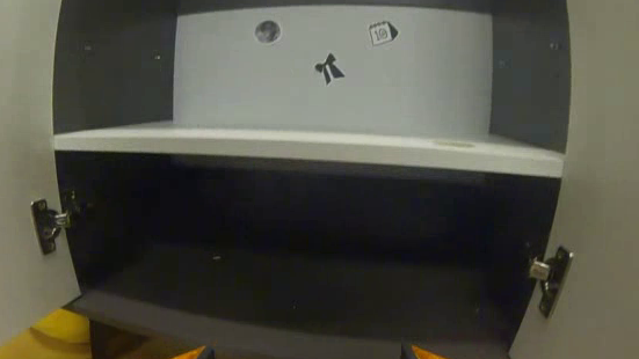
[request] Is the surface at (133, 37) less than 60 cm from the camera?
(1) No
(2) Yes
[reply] (2)
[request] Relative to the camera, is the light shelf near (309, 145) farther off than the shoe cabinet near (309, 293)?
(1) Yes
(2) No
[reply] (2)
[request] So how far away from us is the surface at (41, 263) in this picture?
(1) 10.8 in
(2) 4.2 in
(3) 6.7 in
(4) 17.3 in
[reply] (1)
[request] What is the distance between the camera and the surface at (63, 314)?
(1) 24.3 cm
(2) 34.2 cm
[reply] (2)
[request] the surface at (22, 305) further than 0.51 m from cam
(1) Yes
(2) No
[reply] (2)
